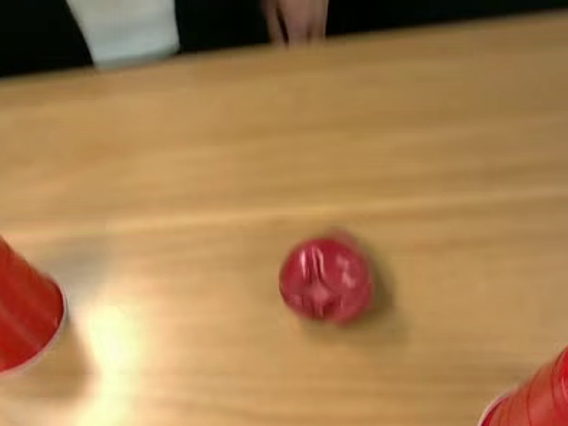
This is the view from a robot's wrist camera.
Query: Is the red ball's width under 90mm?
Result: Yes
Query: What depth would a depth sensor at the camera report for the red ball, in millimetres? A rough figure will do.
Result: 364
